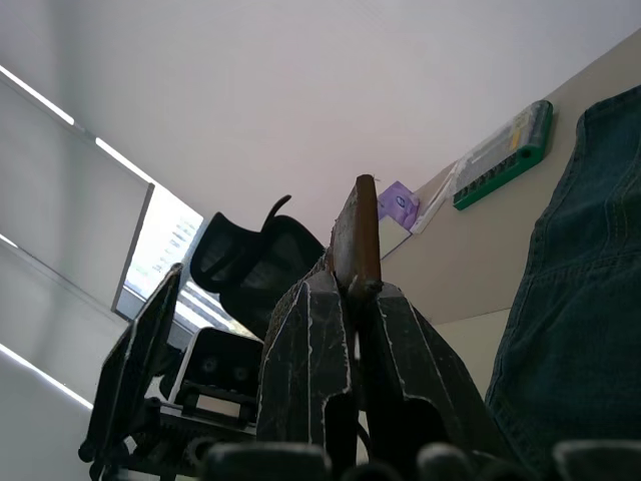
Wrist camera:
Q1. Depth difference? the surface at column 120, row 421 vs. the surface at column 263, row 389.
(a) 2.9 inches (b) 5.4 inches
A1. (a) 2.9 inches

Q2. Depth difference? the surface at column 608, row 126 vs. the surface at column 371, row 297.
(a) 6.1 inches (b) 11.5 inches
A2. (b) 11.5 inches

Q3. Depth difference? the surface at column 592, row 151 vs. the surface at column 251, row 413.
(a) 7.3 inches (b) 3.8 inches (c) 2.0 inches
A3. (a) 7.3 inches

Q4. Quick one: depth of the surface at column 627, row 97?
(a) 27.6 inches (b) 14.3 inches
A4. (b) 14.3 inches

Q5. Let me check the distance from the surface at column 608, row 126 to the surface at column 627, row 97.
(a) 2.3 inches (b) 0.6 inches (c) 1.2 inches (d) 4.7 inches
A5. (c) 1.2 inches

